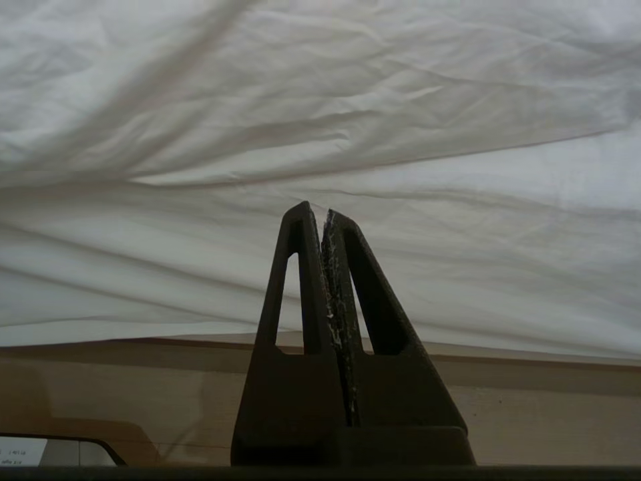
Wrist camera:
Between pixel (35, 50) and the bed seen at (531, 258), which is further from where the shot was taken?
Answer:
The bed seen at (531, 258) is further away.
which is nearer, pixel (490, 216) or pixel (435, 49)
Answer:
pixel (435, 49)
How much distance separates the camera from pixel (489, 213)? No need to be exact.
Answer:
Depth: 0.36 meters.
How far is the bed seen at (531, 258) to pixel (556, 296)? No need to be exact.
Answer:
approx 0.06 meters
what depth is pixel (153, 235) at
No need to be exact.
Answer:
About 0.38 meters from the camera.
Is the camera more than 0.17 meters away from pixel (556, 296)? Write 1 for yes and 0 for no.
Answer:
1
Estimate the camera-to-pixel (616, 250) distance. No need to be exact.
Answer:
The depth is 0.38 meters.
